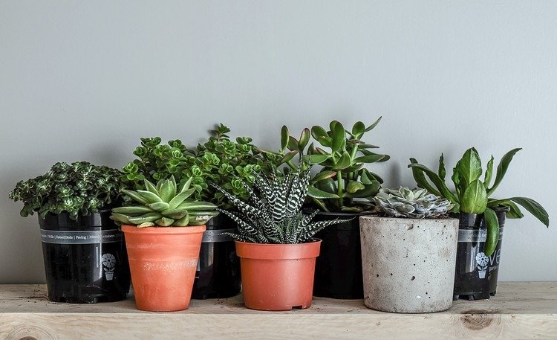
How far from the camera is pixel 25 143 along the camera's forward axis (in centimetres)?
137

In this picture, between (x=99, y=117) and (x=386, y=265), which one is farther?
(x=99, y=117)

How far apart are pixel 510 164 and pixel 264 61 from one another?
1.88ft

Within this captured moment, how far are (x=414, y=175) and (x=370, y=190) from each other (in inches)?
4.4

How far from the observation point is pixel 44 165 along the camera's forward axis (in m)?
1.38

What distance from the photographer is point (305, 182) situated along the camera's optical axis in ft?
3.72

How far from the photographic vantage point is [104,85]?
138 centimetres

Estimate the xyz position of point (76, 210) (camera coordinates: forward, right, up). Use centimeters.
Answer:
(112, -35, -7)

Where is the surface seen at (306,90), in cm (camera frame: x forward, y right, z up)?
(138, 6, 17)

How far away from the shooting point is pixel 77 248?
114 centimetres

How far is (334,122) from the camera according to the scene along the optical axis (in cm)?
125

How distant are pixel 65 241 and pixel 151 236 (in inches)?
7.0

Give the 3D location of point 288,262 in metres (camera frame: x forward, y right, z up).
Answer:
(1.11, 0.02, -0.16)

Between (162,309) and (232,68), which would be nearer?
(162,309)

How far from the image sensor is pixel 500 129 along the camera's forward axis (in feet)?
4.55

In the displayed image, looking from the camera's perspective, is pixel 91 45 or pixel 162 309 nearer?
pixel 162 309

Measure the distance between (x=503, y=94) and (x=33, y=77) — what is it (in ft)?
3.31

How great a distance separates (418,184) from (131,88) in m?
0.64

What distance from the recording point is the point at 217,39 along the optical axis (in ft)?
4.53

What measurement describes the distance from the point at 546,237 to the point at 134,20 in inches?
39.5

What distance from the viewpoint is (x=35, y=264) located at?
137cm
